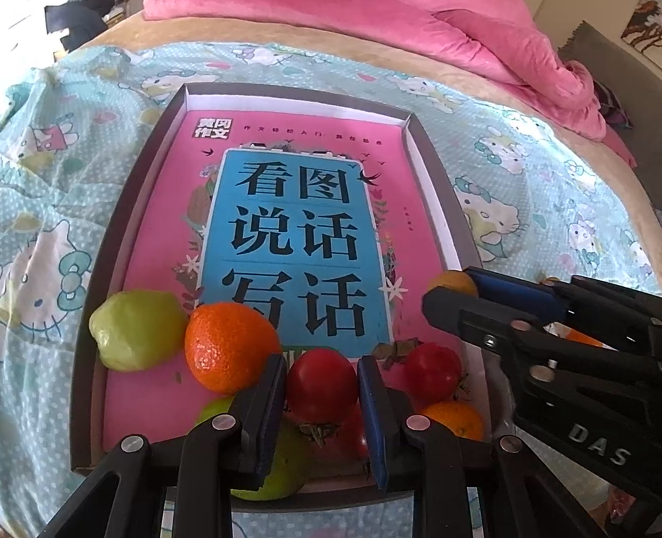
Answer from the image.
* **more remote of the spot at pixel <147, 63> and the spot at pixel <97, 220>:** The spot at pixel <147, 63>
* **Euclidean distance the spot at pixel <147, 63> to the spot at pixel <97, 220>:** 29.2 centimeters
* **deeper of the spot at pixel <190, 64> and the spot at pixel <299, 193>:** The spot at pixel <190, 64>
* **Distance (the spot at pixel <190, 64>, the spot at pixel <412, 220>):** 34.2 centimeters
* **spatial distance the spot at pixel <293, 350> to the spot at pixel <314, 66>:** 37.5 centimeters
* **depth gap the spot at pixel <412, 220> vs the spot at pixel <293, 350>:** 7.1 centimeters
